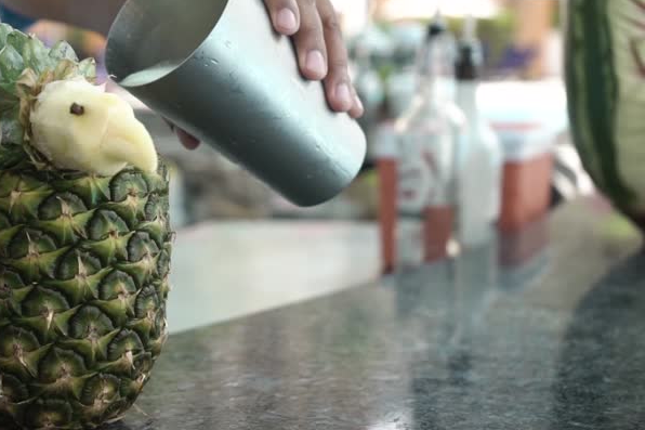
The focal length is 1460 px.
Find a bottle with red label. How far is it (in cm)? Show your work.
Location: (428, 158)
Opposite edges: (417, 264), (438, 20)
Apparent size = √((438 − 417)² + (264 − 20)²) = 245 px
Physical size ≈ 27.8 cm
Distance = focal length × physical size ÷ apparent size = 1460 × 27.8 ÷ 245 = 165.7 cm
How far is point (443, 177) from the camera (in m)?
1.620
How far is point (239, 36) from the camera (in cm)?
87.0
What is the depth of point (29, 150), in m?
0.791
